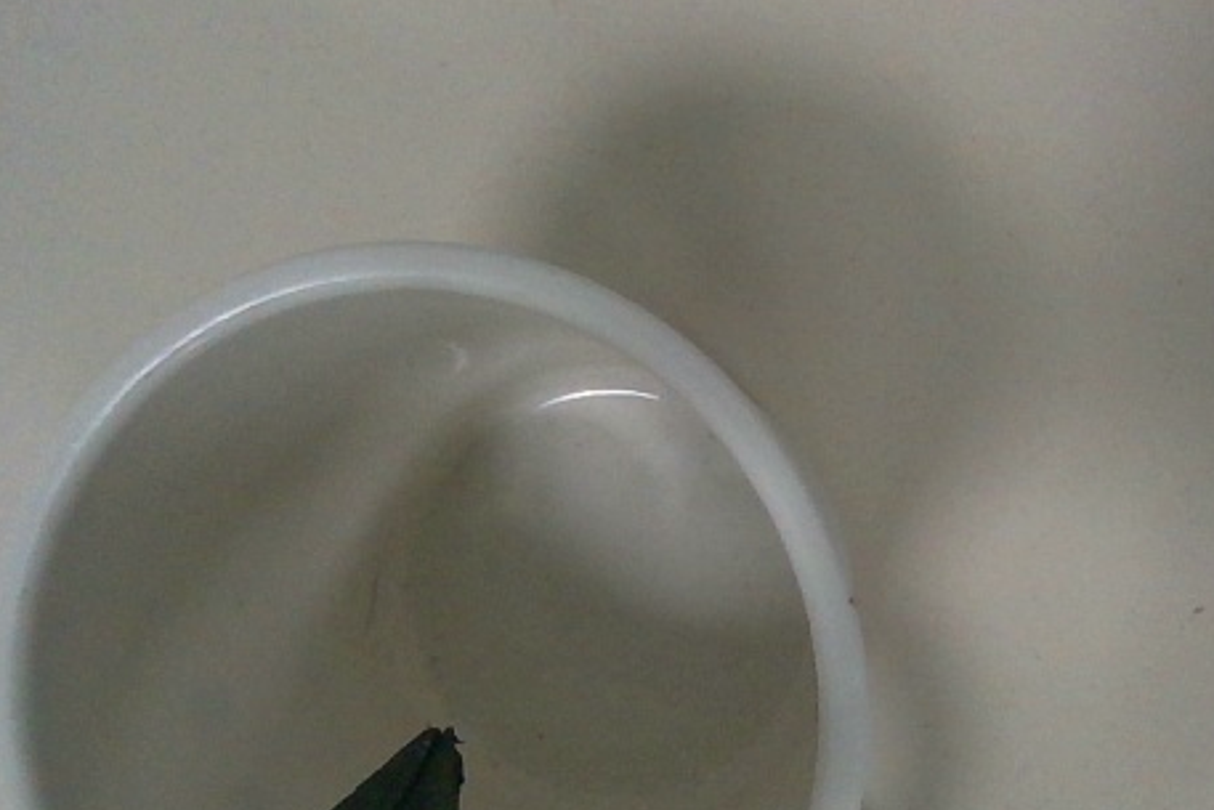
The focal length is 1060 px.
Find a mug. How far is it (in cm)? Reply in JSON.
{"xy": [407, 487], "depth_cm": 19.0}
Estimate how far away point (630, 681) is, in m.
0.191
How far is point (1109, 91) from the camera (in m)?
0.184
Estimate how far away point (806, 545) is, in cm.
10.9
